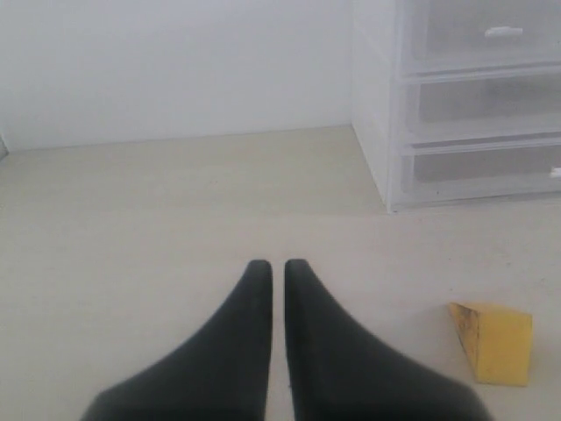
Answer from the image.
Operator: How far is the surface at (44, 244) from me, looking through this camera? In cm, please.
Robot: 45.9
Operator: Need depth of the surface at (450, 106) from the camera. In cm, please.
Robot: 41.2
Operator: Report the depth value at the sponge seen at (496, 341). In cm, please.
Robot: 28.4
